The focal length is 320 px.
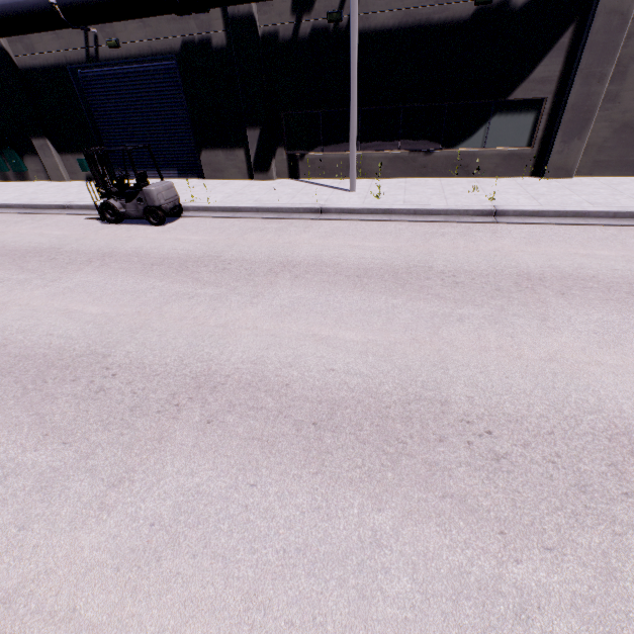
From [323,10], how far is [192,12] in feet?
13.8

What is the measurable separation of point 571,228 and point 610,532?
7.98 metres

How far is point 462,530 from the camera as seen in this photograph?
284 centimetres

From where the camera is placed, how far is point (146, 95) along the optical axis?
528 inches

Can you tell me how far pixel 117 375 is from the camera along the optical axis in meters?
4.70

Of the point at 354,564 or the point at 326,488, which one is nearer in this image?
the point at 354,564

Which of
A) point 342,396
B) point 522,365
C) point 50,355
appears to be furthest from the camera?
point 50,355

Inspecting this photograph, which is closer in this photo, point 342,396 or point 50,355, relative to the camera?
point 342,396

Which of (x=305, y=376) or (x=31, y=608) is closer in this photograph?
(x=31, y=608)

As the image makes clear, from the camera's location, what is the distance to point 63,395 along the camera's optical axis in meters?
4.43

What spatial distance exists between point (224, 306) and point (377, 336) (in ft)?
9.53

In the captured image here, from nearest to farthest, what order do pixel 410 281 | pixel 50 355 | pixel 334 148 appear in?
1. pixel 50 355
2. pixel 410 281
3. pixel 334 148

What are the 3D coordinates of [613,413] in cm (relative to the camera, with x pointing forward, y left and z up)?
(372, -340, -110)

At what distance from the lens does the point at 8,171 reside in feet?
54.9

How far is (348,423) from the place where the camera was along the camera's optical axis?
3809 mm

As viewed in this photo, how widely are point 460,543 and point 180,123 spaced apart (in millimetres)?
16539

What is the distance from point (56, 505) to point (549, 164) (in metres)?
15.1

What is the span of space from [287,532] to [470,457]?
1977mm

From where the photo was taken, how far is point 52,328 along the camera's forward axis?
5830 millimetres

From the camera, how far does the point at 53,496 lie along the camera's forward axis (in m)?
3.28

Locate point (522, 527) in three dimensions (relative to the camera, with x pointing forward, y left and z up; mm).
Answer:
(2828, -1787, -1830)

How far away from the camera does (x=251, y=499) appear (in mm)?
3156

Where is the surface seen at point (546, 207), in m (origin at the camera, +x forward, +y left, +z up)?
(8.81, -6.25, 2.98)
